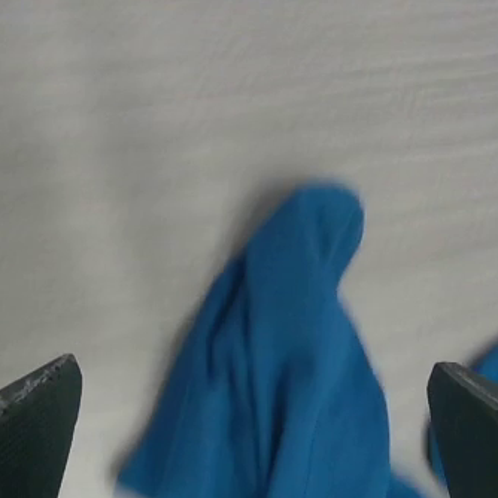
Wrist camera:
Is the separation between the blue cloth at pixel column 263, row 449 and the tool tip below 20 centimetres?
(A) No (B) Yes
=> B
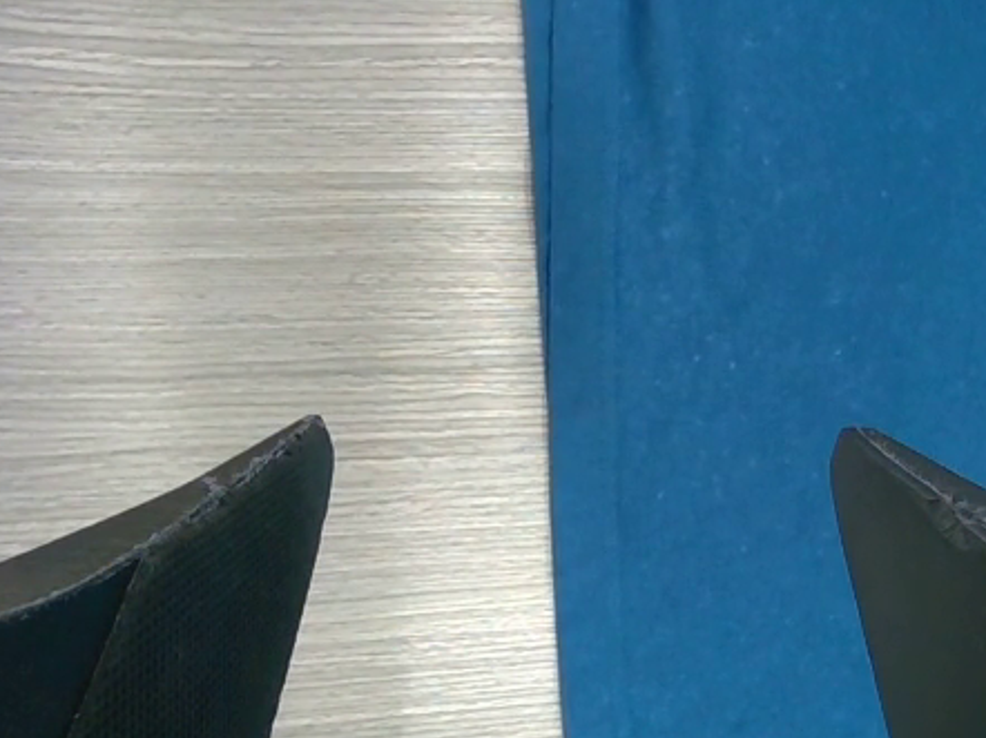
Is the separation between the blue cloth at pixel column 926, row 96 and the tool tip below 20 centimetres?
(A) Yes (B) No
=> B
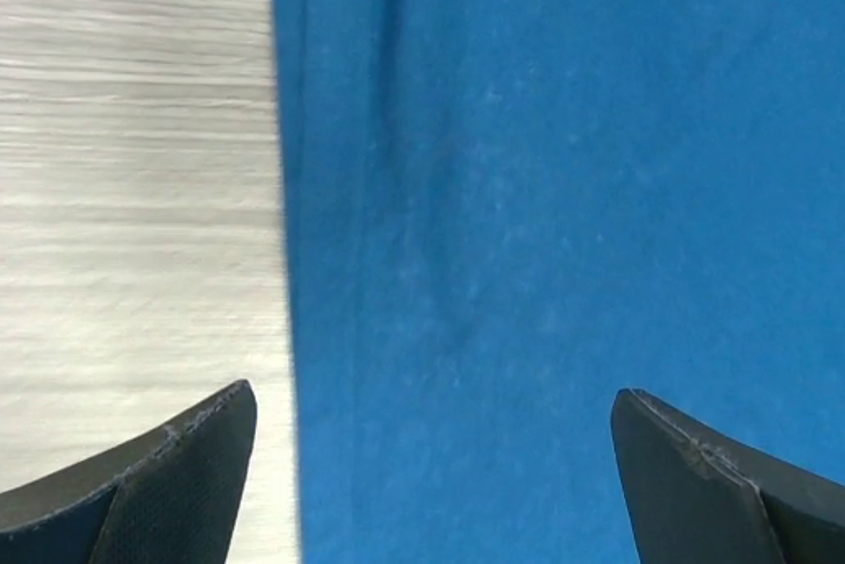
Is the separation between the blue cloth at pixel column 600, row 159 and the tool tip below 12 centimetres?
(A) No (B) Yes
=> A
